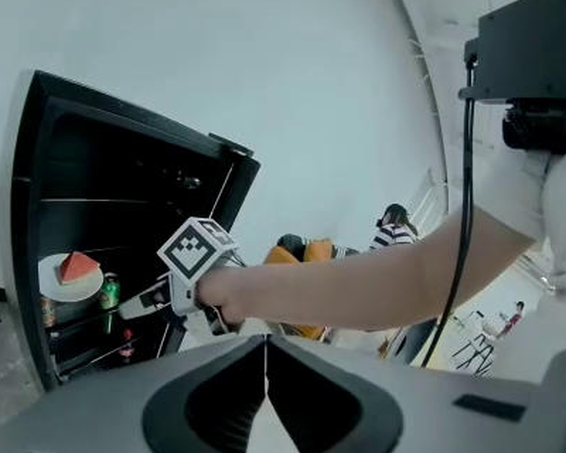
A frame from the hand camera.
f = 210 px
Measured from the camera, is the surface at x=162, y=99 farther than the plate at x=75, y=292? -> yes
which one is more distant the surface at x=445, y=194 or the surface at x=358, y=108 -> surface at x=445, y=194
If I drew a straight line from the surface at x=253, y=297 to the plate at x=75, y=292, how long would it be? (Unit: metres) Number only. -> 0.39
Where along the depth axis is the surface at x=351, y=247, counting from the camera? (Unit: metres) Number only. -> 2.55
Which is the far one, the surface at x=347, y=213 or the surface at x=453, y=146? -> surface at x=453, y=146
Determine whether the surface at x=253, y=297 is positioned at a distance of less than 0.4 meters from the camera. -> yes
